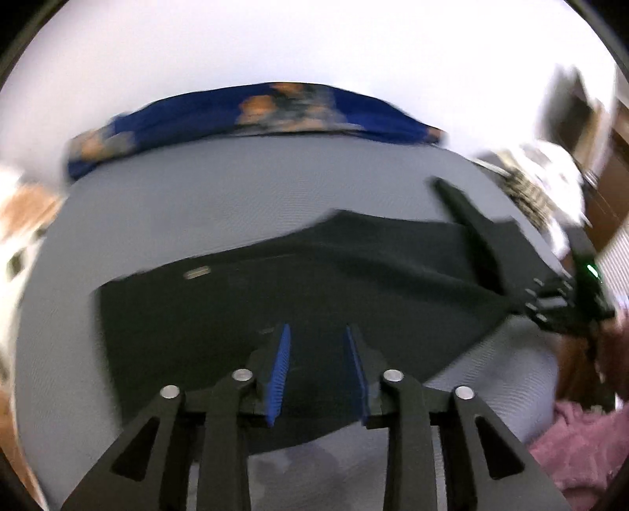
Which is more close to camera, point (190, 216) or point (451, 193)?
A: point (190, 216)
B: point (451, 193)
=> A
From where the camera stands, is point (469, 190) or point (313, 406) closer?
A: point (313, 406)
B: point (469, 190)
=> A
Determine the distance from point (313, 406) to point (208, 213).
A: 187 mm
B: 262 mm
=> B
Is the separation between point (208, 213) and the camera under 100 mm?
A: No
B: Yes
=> A
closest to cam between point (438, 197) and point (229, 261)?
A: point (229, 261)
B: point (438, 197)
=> A
